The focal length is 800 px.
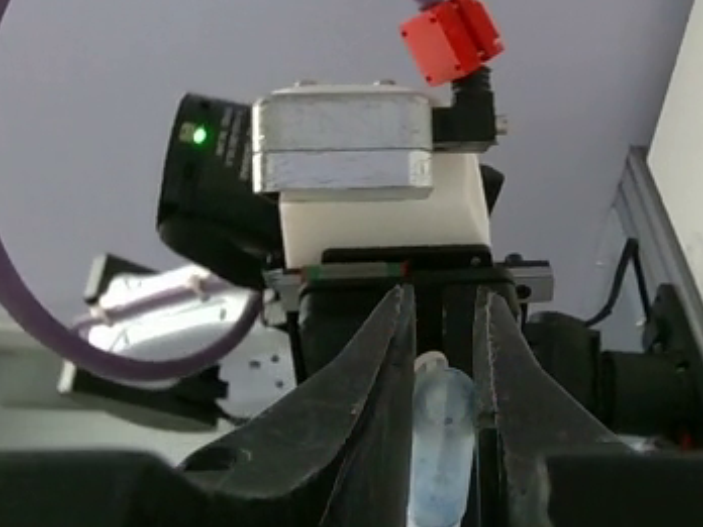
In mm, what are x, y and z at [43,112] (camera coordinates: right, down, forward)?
(-294, -148, 810)

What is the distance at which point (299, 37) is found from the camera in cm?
73.4

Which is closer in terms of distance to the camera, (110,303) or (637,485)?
(637,485)

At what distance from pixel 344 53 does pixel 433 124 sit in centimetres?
57.2

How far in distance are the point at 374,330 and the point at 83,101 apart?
741 mm

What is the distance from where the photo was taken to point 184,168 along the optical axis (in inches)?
11.61

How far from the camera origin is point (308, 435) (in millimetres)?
85

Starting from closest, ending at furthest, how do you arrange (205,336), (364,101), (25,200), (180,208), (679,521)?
(679,521) → (364,101) → (180,208) → (205,336) → (25,200)

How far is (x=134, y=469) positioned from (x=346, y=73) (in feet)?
2.398

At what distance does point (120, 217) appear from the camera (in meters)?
0.881

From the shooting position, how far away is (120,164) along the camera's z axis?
838mm

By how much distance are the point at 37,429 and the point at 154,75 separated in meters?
2.807

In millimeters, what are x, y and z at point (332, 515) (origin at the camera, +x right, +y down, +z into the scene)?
(-1, 20, 67)

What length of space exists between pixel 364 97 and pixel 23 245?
81.1 centimetres

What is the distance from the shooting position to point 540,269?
0.772 feet

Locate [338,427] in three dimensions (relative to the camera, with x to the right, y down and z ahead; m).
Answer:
(-0.001, 0.017, 0.088)

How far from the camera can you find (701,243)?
582 millimetres

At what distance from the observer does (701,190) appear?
23.17 inches

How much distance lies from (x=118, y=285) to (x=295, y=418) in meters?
0.461

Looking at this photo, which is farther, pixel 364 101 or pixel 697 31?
pixel 697 31

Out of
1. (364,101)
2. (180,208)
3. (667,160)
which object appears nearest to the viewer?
(364,101)

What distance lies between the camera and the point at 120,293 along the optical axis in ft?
1.696

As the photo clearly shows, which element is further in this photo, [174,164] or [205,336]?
[205,336]
